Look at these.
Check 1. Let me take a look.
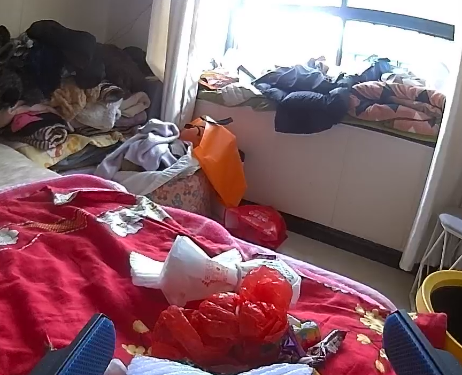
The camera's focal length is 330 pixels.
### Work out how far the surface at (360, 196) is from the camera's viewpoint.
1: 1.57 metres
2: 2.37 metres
1: 1.57 metres

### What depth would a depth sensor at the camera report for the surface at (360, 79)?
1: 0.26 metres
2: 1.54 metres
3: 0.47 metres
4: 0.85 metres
2: 1.54 metres

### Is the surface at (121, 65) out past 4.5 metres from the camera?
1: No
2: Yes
1: No

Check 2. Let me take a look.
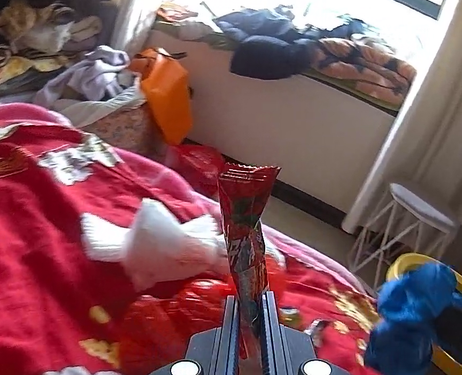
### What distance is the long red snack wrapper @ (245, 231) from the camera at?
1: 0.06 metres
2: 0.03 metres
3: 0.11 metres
3: 0.11 metres

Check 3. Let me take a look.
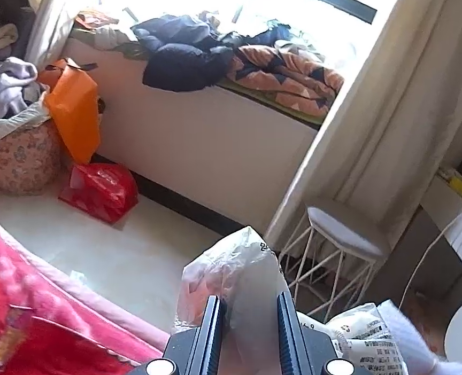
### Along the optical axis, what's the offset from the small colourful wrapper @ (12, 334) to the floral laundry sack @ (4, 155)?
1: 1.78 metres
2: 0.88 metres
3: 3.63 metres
2: 0.88 metres

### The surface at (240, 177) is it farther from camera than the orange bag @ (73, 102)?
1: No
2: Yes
2: Yes

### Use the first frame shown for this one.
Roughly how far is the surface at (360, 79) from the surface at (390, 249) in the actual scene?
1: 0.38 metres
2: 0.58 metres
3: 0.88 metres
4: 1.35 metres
3: 0.88 metres

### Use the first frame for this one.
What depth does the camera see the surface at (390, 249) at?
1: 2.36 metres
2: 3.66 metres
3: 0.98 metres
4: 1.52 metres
4: 1.52 metres

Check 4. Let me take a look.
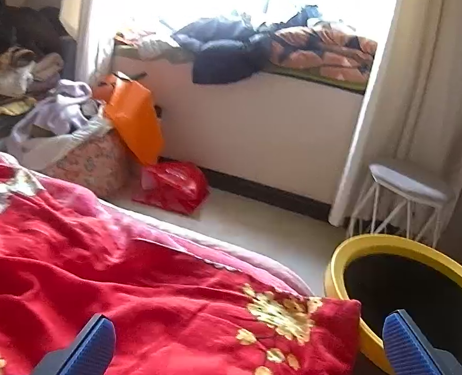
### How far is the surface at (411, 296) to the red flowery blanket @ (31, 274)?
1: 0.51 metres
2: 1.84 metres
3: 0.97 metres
1: 0.51 metres

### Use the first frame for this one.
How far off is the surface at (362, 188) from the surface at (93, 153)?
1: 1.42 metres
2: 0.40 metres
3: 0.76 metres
1: 1.42 metres

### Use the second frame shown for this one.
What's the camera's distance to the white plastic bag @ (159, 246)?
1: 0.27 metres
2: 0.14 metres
1: 0.27 metres

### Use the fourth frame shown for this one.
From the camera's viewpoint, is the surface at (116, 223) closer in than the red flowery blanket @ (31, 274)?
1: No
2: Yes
1: No

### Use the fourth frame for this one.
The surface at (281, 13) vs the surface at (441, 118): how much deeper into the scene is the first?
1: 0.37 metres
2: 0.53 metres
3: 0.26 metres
1: 0.37 metres

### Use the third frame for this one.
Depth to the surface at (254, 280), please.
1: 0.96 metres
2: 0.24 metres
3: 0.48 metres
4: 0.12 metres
4: 0.12 metres

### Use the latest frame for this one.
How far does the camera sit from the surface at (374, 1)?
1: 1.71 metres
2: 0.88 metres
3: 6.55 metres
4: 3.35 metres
1: 1.71 metres

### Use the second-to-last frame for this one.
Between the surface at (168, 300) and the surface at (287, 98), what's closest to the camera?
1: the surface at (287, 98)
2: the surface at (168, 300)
2: the surface at (168, 300)

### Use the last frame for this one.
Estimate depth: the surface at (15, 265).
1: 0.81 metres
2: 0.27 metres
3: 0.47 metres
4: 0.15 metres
2: 0.27 metres

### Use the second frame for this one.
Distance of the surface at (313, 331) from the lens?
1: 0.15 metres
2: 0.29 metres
2: 0.29 metres

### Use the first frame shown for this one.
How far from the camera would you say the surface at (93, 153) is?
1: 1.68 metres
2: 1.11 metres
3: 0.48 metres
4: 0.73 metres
1: 1.68 metres

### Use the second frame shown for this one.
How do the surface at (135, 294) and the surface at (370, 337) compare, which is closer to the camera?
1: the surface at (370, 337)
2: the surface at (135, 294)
1: the surface at (370, 337)

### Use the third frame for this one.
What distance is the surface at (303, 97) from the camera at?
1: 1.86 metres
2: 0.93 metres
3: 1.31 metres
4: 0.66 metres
3: 1.31 metres

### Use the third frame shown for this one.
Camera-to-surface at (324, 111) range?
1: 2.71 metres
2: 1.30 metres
2: 1.30 metres

